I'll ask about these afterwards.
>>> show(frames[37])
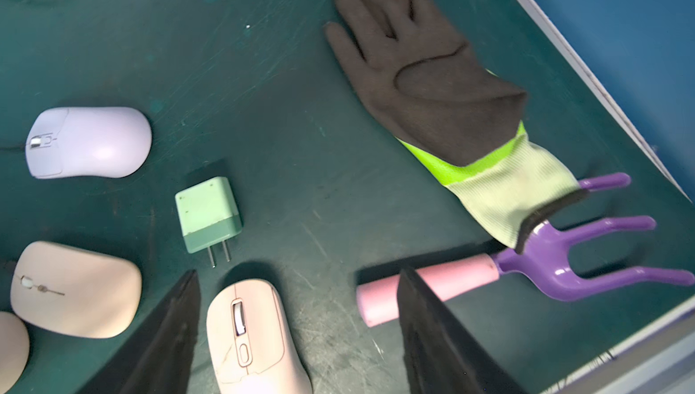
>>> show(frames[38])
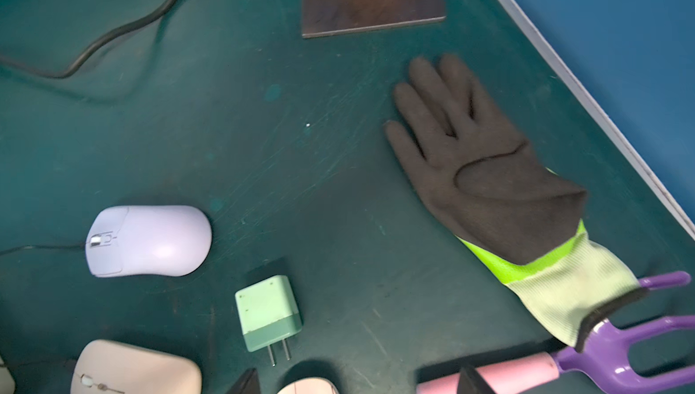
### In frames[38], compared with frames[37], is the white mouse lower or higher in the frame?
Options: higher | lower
lower

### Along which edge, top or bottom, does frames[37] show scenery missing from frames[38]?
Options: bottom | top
bottom

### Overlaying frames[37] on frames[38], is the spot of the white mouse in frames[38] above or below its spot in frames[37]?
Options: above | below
below

